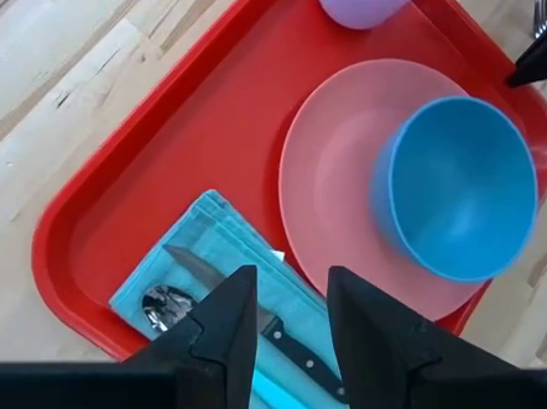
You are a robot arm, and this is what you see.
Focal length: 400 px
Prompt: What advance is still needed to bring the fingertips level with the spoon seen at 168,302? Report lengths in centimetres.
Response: Roughly 17.7 cm.

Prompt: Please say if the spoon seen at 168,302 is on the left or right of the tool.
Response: My answer: left.

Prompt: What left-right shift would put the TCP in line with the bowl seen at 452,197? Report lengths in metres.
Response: My estimate is 0.175 m right.

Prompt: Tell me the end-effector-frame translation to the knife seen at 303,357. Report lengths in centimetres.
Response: Using the gripper's own axes, the move from the fingertips to the knife seen at 303,357 is 2.5 cm right, 17.4 cm down and 18.5 cm forward.

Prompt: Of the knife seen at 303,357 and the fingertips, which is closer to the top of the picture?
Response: The fingertips are nearer the top of the picture than the knife seen at 303,357.

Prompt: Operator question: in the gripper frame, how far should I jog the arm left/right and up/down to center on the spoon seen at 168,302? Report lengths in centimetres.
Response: To line the gripper up with the spoon seen at 168,302 in its own frame, it should move 8.4 cm left and 11.5 cm down.

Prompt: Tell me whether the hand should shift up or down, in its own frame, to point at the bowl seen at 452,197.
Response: In gripper coordinates, pointing straight at the bowl seen at 452,197 requires the gripper to move down.

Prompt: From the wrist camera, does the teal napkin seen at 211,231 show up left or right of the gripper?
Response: Left!

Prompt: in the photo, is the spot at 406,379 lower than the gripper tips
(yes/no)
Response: Yes.

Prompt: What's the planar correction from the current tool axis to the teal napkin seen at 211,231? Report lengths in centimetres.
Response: The gripper should go 5.3 cm left and 6.8 cm down.

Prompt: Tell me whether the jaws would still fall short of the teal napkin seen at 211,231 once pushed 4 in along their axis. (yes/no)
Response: yes

